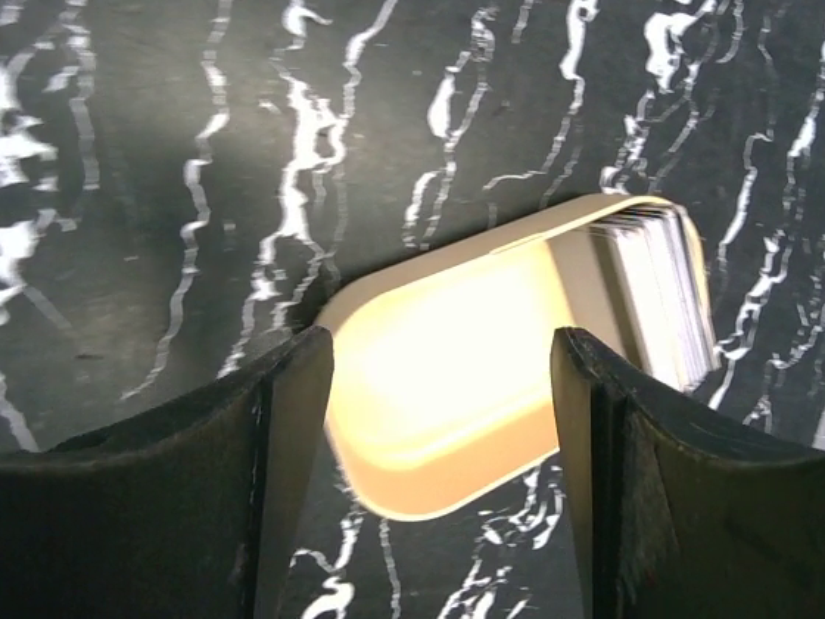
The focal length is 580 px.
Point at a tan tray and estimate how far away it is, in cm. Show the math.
Pixel: (439, 411)
Edges: (466, 239), (548, 454)
Span in pixels = sqrt((548 - 466)**2 + (454 - 239)**2) = 230 px
Actual span ~ 10.5 cm
Depth = focal length * actual span / span in pixels = 580 * 10.5 / 230 = 26.5 cm
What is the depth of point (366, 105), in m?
0.243
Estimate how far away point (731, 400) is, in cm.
37.3
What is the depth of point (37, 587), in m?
0.046
